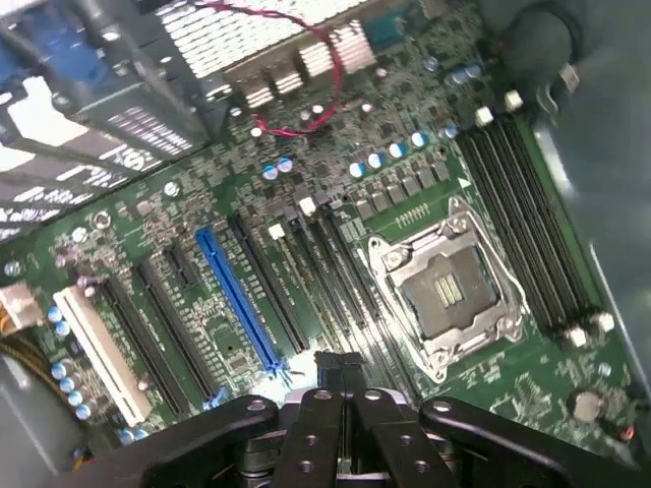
### Depth check: is pixel (245, 49) in front of pixel (53, 322) from the camera's point of view?
Options: Yes | No
Yes

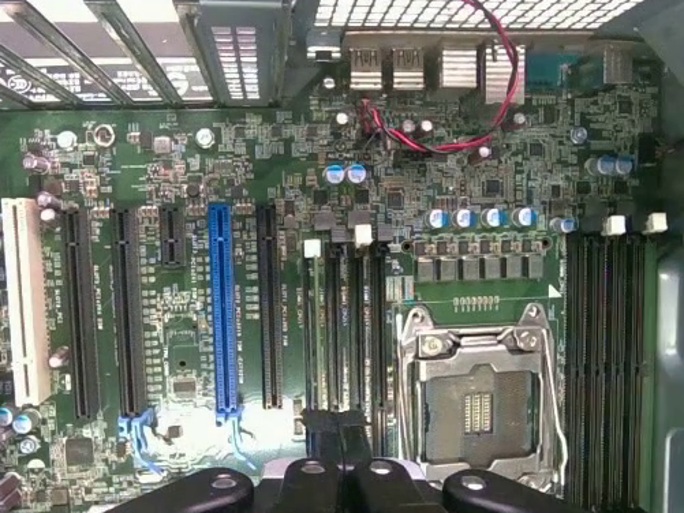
### Depth check: is pixel (400, 10) in front of pixel (580, 122) from the camera's point of view?
Options: Yes | No
Yes

